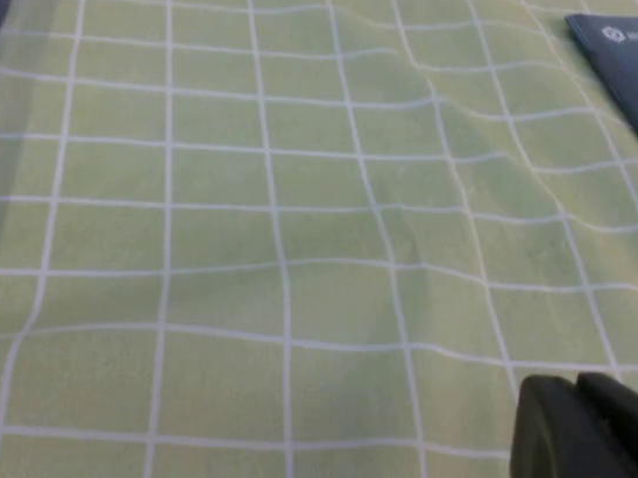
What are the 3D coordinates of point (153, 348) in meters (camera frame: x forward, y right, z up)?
(0.279, -0.066, -0.044)

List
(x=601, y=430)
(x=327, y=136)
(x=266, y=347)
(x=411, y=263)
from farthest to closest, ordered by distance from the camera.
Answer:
(x=327, y=136)
(x=411, y=263)
(x=266, y=347)
(x=601, y=430)

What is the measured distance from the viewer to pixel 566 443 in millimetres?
88

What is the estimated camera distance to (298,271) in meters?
0.32

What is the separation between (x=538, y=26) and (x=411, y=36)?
0.10 meters

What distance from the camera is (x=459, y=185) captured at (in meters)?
0.38

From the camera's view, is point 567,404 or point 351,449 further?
point 351,449

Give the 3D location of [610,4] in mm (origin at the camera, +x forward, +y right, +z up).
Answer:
(546, 220, 178)

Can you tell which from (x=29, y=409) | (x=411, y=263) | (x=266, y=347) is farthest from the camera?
(x=411, y=263)

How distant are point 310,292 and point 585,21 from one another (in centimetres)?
32.3

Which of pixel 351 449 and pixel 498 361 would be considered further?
pixel 498 361

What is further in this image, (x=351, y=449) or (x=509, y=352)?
(x=509, y=352)

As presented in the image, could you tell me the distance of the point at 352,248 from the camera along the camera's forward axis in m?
0.33

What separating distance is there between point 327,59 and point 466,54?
0.10 meters

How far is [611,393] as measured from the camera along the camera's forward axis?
0.10 metres

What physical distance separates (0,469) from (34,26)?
0.27 metres

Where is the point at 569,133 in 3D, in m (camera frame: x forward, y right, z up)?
(0.422, 0.147, 0.062)

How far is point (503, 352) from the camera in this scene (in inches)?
12.25

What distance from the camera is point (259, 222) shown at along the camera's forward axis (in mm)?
335

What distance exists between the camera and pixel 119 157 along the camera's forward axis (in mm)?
346

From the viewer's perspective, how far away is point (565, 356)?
0.32 meters

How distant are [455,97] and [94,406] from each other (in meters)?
0.28

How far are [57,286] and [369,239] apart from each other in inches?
5.65
